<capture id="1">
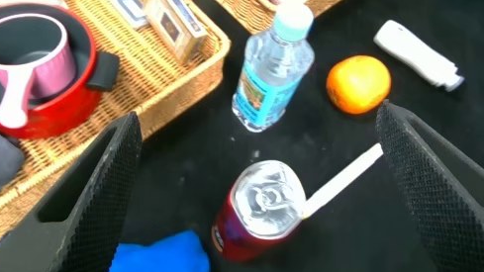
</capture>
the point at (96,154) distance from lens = 0.095 m
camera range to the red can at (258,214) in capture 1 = 0.216 m
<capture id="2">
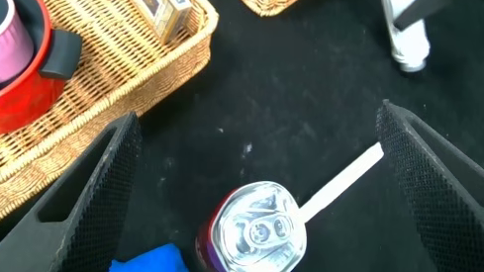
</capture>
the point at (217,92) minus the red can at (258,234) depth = 0.190 m
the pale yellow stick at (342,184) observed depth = 0.343 m
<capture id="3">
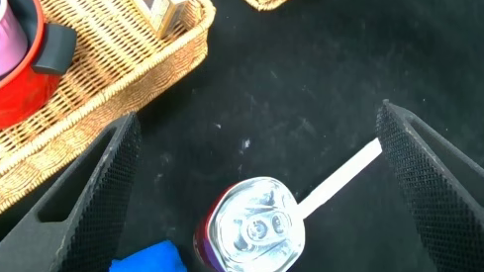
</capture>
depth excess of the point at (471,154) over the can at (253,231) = 0.226 m
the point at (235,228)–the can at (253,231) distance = 0.009 m
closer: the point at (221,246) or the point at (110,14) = the point at (221,246)
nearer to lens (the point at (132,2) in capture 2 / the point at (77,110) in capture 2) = the point at (77,110) in capture 2
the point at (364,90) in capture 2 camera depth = 0.401 m
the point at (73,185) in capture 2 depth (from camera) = 0.082 m
